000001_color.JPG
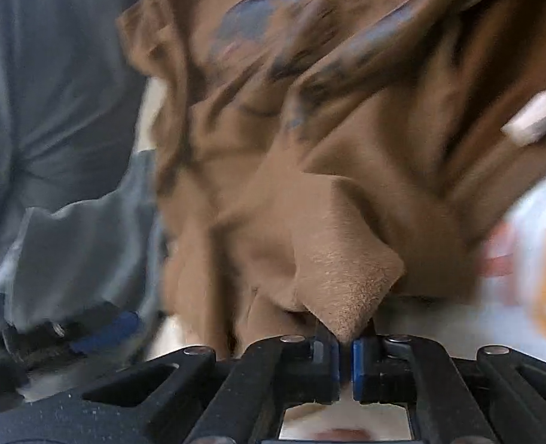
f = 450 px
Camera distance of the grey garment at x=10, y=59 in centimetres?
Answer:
53.4 cm
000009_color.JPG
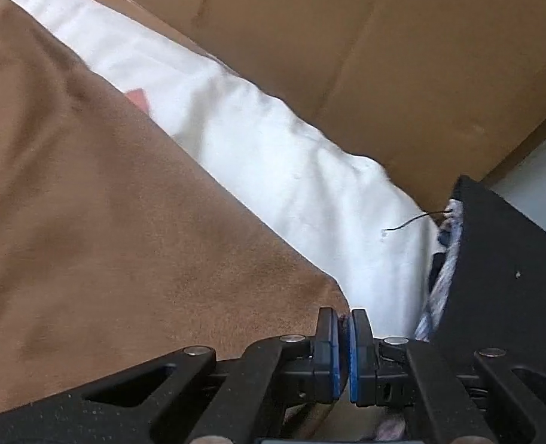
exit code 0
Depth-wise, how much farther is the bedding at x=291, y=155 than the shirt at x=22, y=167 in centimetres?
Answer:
4.7 cm
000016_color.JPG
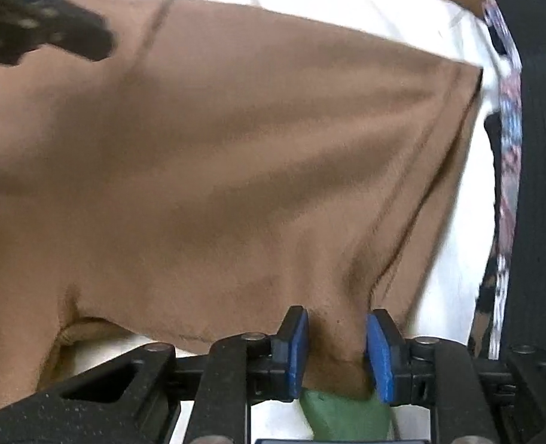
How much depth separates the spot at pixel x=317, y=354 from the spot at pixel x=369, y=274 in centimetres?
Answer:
2.4 cm
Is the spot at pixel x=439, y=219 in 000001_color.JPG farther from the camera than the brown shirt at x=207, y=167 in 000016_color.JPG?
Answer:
no
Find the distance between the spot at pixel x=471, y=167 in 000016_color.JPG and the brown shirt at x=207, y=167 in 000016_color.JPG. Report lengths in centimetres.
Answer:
12.9 cm
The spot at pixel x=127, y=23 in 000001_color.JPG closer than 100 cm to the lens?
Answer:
yes
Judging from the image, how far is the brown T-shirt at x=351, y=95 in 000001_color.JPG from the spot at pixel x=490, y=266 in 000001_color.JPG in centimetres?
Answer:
11.1 cm
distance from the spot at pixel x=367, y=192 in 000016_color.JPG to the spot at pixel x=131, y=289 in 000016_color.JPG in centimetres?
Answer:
11.2 cm
